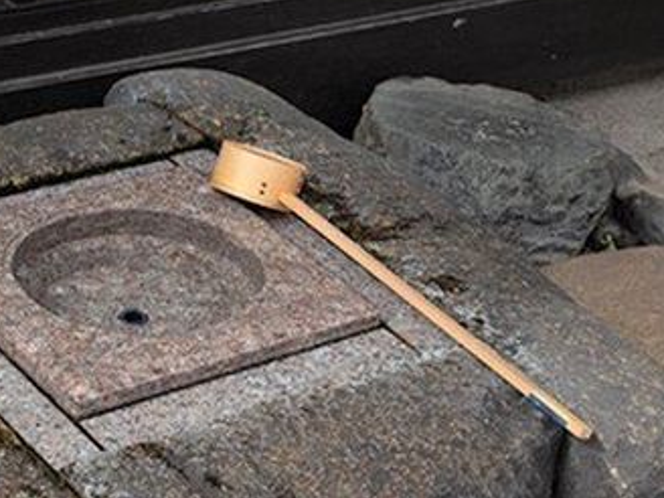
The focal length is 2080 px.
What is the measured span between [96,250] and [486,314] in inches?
32.8

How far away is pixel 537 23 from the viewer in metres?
6.12

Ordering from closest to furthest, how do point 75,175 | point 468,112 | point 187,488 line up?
point 187,488 → point 75,175 → point 468,112

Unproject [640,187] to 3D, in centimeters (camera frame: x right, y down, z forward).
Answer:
(86, -17, 583)

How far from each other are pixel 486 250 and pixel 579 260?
1.02 m

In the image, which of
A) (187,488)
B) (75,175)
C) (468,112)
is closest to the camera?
(187,488)

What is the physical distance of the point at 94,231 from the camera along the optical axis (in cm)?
434

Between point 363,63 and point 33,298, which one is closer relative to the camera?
point 33,298

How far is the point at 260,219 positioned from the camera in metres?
4.35

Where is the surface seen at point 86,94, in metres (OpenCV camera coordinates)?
(-0.62, -0.39, 5.23)

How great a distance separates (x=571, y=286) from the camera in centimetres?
522

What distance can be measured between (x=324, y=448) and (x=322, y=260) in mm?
684

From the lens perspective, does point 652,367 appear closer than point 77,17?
Yes

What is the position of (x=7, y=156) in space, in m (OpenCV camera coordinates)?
(-0.70, -0.20, 4.45)

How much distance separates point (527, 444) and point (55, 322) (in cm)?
91

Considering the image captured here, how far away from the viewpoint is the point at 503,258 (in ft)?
14.3

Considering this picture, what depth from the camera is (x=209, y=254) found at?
4337 mm

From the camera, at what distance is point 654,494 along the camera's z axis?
12.7 ft

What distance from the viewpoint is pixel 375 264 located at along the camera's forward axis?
4207mm

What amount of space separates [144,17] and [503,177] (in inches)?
39.4

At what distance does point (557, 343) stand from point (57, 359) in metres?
0.98

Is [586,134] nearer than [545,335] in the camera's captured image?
No

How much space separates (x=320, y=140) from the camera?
15.4 ft
